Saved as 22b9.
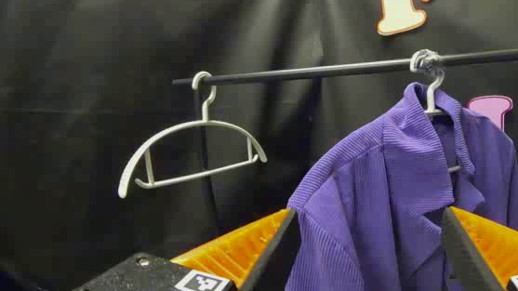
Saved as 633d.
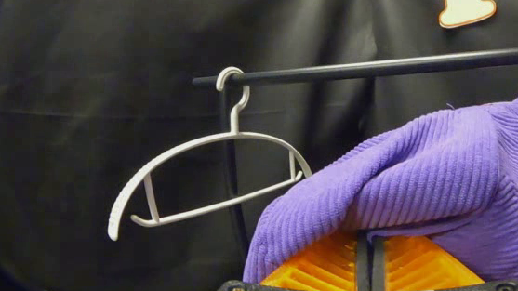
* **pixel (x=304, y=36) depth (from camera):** 26.6 in.
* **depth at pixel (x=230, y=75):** 14.3 in.
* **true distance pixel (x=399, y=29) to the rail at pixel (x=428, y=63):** 23.3 in.
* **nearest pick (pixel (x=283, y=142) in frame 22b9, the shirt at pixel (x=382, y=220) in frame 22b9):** The shirt at pixel (x=382, y=220) in frame 22b9.
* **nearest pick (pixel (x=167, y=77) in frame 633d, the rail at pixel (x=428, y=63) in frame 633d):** The rail at pixel (x=428, y=63) in frame 633d.
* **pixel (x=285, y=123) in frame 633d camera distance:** 26.6 in.
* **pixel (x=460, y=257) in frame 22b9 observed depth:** 3.8 in.
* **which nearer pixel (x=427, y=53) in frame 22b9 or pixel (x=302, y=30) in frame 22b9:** Pixel (x=427, y=53) in frame 22b9.
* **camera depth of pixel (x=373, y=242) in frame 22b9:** 10.6 in.
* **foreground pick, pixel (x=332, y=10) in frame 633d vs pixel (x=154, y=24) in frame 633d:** Pixel (x=154, y=24) in frame 633d.
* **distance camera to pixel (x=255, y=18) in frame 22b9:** 31.7 in.
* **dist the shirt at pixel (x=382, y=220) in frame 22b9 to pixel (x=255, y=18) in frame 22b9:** 29.5 in.
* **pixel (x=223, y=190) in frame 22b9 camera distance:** 31.1 in.
